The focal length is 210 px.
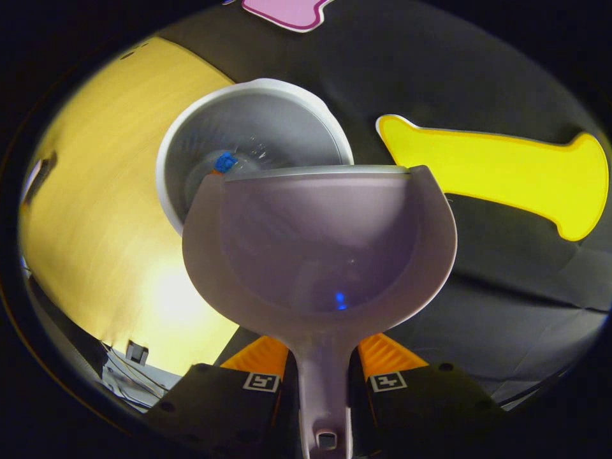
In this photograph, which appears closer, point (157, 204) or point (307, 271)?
point (307, 271)

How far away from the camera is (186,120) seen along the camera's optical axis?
5.53 inches

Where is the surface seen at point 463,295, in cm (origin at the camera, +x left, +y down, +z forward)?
(-34.5, 16.5, 32.8)

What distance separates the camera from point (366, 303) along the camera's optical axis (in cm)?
13.9

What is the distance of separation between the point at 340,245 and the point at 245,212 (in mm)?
85

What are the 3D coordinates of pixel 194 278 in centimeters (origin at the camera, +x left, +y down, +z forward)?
(7.4, 3.5, 11.5)

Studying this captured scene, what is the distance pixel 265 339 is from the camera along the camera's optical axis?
10.8 cm

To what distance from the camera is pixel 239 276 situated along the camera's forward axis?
15.3cm

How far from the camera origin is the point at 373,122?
0.715 ft

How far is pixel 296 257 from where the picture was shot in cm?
16.4

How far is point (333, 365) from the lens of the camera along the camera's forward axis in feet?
0.273

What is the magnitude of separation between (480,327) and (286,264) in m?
0.503

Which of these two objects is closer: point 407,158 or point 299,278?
point 299,278

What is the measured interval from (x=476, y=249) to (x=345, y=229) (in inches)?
11.81

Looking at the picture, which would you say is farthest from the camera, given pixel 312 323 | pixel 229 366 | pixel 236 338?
pixel 236 338

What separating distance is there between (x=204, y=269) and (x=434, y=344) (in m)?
0.528

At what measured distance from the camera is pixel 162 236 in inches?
13.02

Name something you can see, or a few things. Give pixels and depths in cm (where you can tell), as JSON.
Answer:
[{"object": "dustpan", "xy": [322, 249], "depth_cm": 16.4}, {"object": "garbage bin", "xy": [271, 121]}, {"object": "trash", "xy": [224, 162]}]
